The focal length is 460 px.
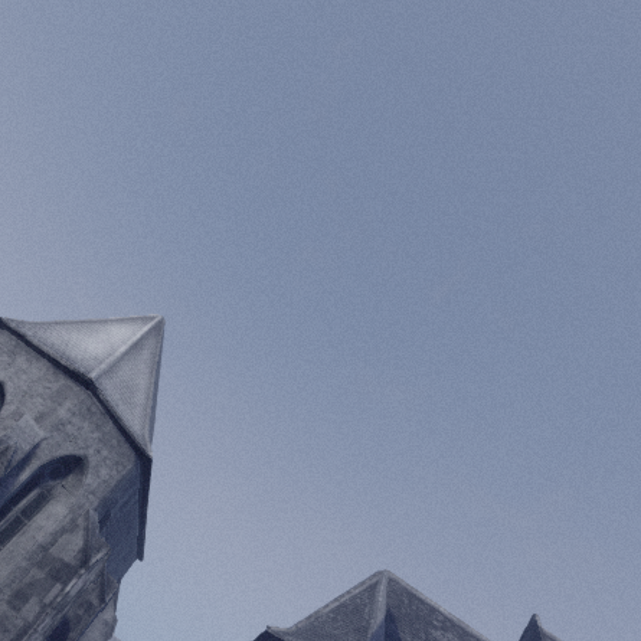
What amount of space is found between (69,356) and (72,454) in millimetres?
2455

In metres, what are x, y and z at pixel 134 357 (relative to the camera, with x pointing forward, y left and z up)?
(13.67, 5.72, -1.16)

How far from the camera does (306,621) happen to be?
15.8 meters

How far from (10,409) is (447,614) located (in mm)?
17381

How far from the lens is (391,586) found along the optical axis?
59.1 ft

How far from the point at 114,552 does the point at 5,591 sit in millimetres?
6245

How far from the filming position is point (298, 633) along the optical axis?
50.0 ft

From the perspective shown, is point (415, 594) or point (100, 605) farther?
point (415, 594)

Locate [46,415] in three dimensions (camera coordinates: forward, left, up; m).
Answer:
(10.30, 6.39, -2.22)

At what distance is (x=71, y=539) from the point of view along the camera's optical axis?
34.0 feet

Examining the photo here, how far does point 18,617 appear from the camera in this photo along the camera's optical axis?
9.11 metres

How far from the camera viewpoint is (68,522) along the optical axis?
1054cm

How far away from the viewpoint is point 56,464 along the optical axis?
10810 millimetres

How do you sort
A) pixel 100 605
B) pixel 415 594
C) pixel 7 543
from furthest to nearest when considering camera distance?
pixel 415 594
pixel 100 605
pixel 7 543

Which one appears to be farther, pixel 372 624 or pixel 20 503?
pixel 372 624

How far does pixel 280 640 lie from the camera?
1540 cm

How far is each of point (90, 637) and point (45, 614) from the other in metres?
10.6

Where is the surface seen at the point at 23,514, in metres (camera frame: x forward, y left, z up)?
(10.15, 6.83, -4.46)

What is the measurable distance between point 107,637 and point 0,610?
10816mm

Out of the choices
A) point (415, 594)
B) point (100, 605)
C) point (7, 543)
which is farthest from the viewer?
point (415, 594)

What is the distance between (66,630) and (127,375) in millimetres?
6607

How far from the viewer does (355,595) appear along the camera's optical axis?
17218 mm

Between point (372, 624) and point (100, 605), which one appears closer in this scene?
point (100, 605)
